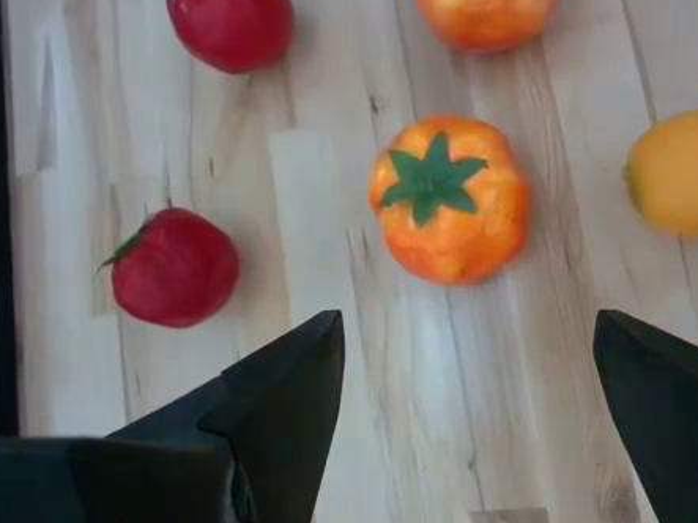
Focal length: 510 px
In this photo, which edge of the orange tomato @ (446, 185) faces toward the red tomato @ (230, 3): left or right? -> left
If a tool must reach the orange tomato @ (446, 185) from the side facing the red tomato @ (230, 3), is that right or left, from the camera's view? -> left
